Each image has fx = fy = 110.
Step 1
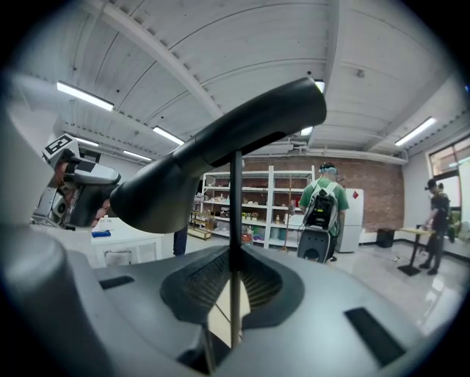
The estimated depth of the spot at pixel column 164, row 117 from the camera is 201 cm.
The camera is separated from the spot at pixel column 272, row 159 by 317 cm.
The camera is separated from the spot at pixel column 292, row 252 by 215 cm.
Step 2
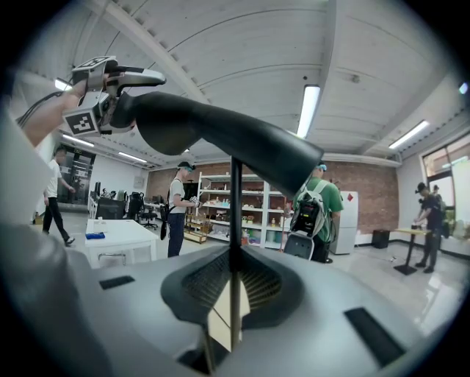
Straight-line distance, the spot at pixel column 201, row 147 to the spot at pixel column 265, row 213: 282 cm.
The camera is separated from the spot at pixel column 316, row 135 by 218 cm.
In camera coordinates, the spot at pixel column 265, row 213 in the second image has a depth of 247 cm.
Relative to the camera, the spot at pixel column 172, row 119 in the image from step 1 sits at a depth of 212 cm.
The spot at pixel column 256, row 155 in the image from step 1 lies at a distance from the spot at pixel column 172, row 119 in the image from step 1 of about 250 cm.
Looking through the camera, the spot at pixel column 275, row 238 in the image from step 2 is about 258 cm away.
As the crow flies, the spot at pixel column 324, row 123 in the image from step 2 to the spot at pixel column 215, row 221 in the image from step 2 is 351 cm.
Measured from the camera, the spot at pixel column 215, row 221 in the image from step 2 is 296 cm away.
